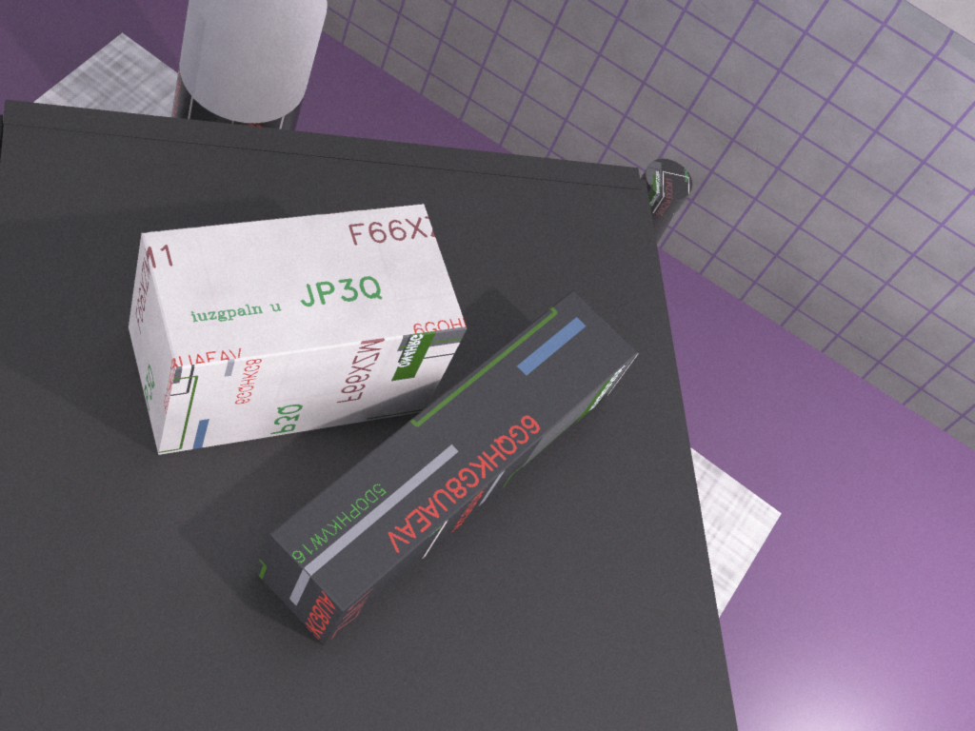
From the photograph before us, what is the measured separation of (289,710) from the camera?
1.912ft

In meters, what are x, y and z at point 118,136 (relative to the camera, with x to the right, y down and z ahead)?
(-0.175, -0.109, 0.695)

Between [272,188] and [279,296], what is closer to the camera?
[279,296]

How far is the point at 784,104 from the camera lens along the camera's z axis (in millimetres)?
1260

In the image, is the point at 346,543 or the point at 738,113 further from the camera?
the point at 738,113

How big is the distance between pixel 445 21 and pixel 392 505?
0.882m

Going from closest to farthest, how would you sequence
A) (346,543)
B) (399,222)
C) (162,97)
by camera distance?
(346,543)
(399,222)
(162,97)

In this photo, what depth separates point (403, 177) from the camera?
73.0cm

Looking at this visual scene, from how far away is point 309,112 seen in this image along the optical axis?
3.981 ft

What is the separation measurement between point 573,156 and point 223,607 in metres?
0.909

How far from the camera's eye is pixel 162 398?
0.593m

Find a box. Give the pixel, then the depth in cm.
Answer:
(441, 466), 60.8 cm

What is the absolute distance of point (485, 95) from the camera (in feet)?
4.697

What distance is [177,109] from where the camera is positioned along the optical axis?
102.2 cm

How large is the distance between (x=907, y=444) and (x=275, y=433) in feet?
2.390

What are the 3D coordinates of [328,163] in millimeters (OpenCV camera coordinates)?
(-79, -100, 721)

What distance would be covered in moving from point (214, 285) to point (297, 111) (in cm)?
46.6

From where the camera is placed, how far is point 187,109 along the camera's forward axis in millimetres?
1007
